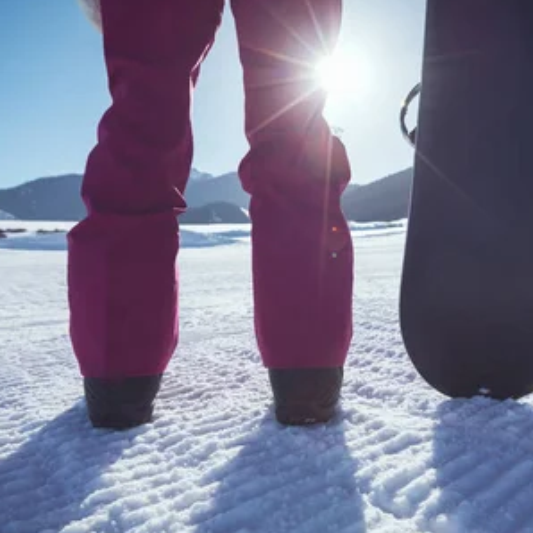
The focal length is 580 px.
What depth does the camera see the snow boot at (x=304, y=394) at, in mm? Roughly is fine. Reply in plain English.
Roughly 910 mm from the viewpoint.
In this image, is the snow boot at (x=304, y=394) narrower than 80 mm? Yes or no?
no
